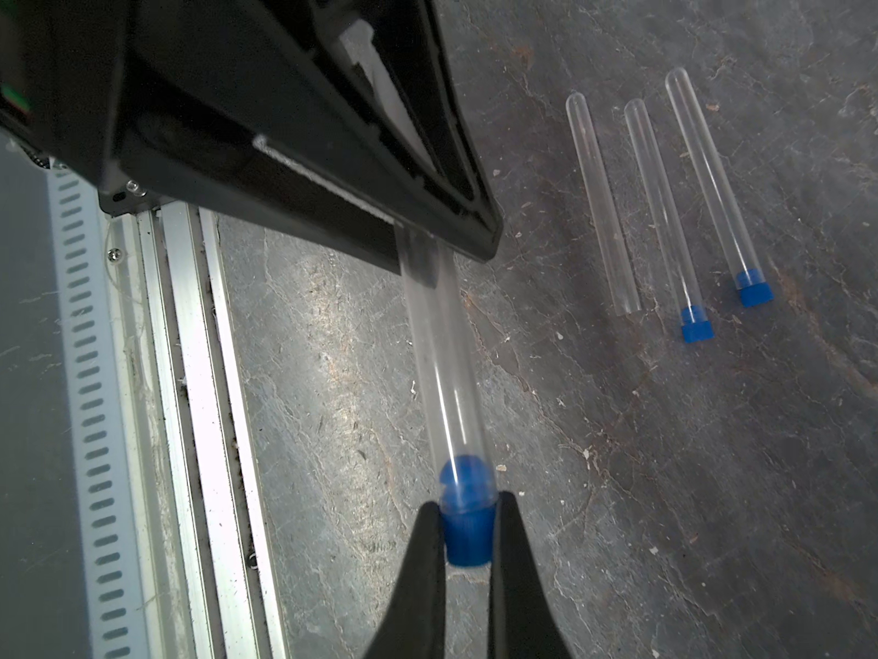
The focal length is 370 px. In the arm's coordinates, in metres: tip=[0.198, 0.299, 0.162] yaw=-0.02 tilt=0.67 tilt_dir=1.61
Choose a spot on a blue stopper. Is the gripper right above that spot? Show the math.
Blue stopper: pixel (468, 536)
Where the gripper would land: (459, 530)
Gap right in the image ≈ 0.003 m
Gap up in the image ≈ 0.003 m
Image right, in the arm's axes = (cos(yaw), sin(yaw)) = (cos(-0.02), sin(-0.02)) = (1.000, -0.020)
Image up, in the arm's axes = (-sin(yaw), cos(yaw)) = (0.020, 1.000)
Move = gap right * image right + gap up * image up = 0.003 * (1.000, -0.020) + 0.003 * (0.020, 1.000) = (0.003, 0.003) m
Goal = tip + move = (0.198, 0.299) + (0.003, 0.003) = (0.201, 0.302) m
Distance to move = sqrt(0.003^2 + 0.003^2) = 0.004 m
Lined up (within 0.02 m)? 0.004 < 0.02, so yes
